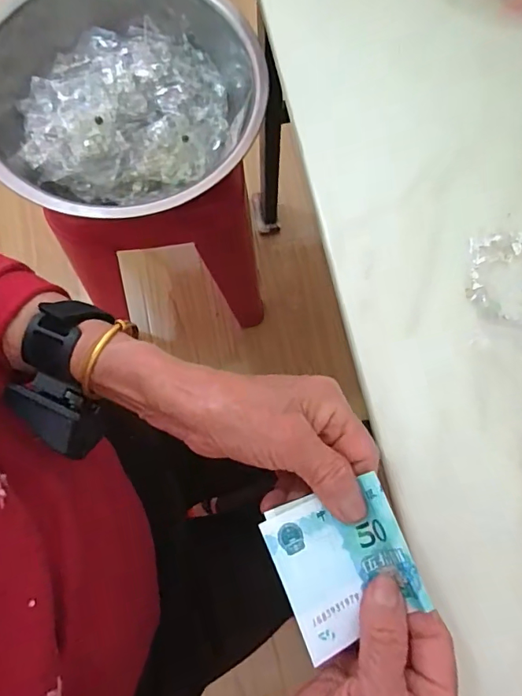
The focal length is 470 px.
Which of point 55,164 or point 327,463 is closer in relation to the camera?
point 327,463

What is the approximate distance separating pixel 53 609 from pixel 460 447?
26.1cm

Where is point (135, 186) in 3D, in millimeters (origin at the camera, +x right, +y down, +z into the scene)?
(-172, -223, 657)

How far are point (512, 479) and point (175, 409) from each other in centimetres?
21.4

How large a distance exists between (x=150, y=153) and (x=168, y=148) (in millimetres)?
25

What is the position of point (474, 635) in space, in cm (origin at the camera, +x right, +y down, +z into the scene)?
(12.5, 16.8, 27.2)

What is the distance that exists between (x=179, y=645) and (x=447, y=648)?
0.294m

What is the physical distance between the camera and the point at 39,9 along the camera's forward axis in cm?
66.1

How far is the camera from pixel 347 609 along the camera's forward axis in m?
0.235

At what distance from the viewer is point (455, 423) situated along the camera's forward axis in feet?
0.995

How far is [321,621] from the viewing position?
0.230m

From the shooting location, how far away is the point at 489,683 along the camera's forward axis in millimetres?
265

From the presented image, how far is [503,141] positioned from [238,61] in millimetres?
465

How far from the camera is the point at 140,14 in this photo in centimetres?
68.0

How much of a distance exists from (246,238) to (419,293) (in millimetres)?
434

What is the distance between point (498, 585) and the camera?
11.00 inches

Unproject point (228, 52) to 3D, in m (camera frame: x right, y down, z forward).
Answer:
(-0.046, -0.425, 0.682)

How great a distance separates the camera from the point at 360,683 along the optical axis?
0.213 meters

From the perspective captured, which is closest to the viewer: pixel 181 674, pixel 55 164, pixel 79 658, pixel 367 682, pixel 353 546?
pixel 367 682

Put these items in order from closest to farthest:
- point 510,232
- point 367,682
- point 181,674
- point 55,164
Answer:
1. point 367,682
2. point 510,232
3. point 181,674
4. point 55,164

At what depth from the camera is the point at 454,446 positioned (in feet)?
0.987

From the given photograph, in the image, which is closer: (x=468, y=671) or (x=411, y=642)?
(x=411, y=642)

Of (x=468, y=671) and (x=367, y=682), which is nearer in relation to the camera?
(x=367, y=682)
